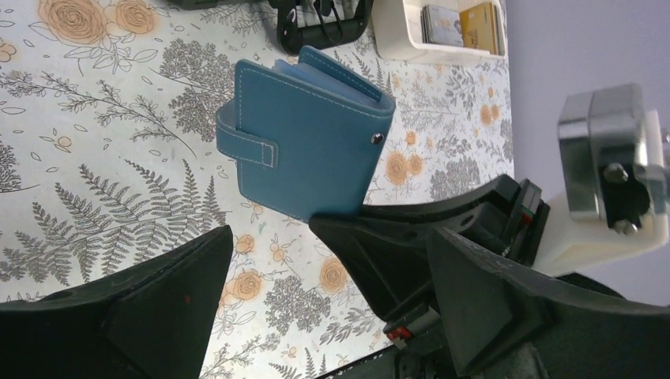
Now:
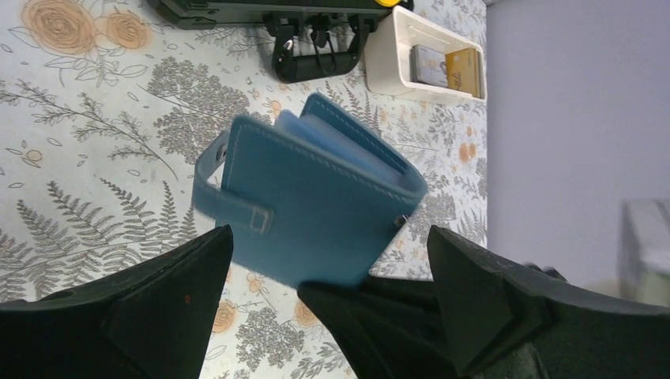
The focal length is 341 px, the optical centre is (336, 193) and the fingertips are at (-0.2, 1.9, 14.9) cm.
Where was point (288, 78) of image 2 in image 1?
[295, 50]
